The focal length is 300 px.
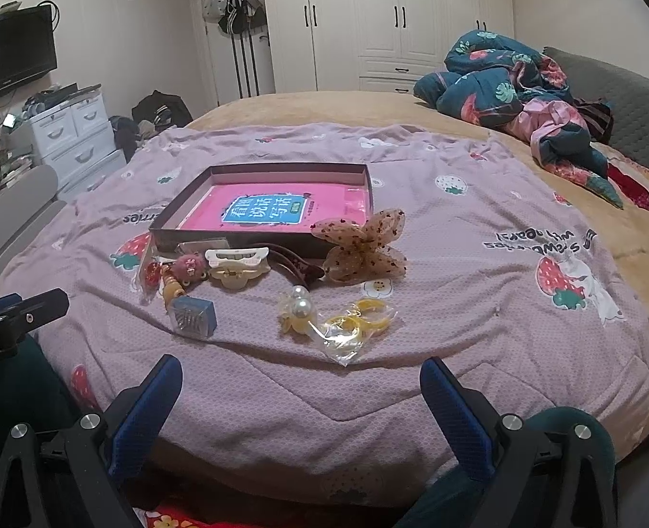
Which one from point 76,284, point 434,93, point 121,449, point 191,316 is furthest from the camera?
point 434,93

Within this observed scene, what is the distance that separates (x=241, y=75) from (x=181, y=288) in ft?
11.408

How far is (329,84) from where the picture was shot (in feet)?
7.910

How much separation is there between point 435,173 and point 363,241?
32.1 centimetres

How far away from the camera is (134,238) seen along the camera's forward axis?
411 millimetres

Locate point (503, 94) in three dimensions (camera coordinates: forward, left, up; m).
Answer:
(0.877, -0.732, 0.683)

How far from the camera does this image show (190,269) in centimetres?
31.2

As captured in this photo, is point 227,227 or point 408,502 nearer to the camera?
point 408,502

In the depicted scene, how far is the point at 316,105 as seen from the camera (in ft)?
3.980

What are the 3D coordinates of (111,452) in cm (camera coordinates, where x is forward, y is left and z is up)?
(5.2, 5.7, -5.1)

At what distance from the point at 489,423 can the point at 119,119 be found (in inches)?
85.31

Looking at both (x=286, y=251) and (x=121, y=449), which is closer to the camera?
(x=121, y=449)

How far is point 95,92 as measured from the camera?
3.502 feet

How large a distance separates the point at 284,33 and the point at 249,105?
59.85 inches

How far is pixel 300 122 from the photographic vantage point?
0.945 meters

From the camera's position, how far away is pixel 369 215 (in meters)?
0.391

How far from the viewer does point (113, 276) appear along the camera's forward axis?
32.9cm
